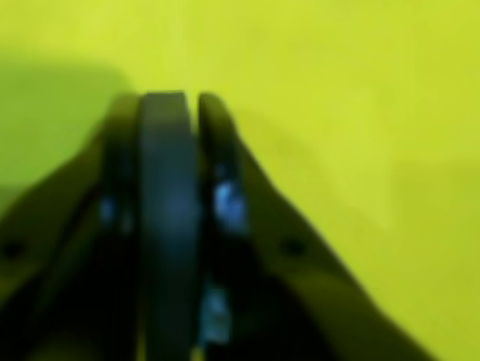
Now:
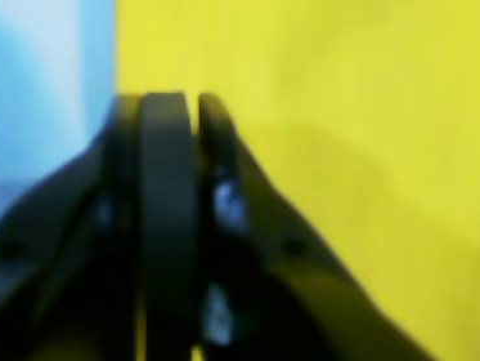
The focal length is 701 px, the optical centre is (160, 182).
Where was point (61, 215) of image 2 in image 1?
on the gripper
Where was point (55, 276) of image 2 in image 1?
on the gripper
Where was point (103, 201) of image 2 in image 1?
on the gripper
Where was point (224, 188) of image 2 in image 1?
on the gripper
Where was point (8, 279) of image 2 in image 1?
on the gripper
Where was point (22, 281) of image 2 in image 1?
on the gripper
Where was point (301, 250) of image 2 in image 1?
on the gripper
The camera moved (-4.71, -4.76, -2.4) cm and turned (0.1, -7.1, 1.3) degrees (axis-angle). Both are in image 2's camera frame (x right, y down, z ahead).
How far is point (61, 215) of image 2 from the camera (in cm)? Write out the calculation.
Same point in image 1: it moves with the camera, so can't triangulate
Depth ≈ 9.2 cm
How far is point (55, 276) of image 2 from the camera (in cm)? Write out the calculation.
Same point in image 1: it moves with the camera, so can't triangulate
Depth ≈ 8.4 cm
